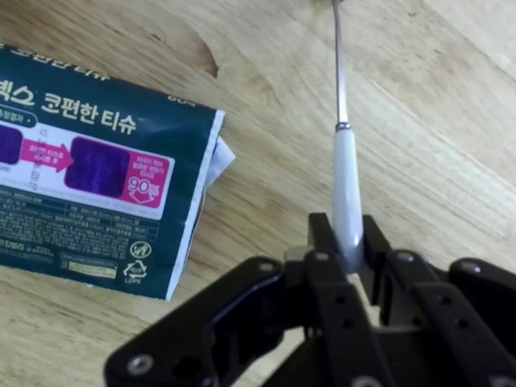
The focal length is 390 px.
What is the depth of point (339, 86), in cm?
22.5
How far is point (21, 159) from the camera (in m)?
0.188
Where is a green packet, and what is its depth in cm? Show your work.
Pixel: (70, 152)
Edge pixels: (24, 268), (85, 68)
Apparent span = √((85 − 24)² + (268 − 68)²) = 209 px
True span ≈ 11.1 cm
Depth = focal length × true span / apparent span = 390 × 11.1 / 209 = 20.7 cm
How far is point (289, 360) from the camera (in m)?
0.088
